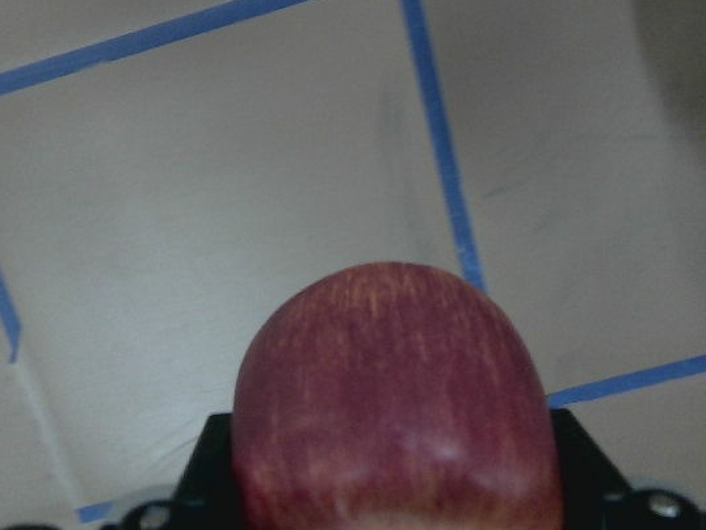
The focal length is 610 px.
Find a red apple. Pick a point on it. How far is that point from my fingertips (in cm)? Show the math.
Where the fingertips would meet: pixel (386, 436), depth ~ 16.0 cm
Red apple: pixel (393, 408), depth ~ 11.4 cm
Forward = object depth - fingertip depth = 11.4 - 16.0 = -4.6 cm
Right of the fingertips ~ -0.2 cm
Down from the fingertips ~ -2.2 cm
Total distance = sqrt(forward**2 + right**2 + down**2) = sqrt((-4.6)**2 + (-0.2)**2 + (-2.2)**2) = 5.1 cm
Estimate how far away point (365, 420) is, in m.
0.113
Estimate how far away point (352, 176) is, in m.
0.302
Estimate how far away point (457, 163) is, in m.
0.300
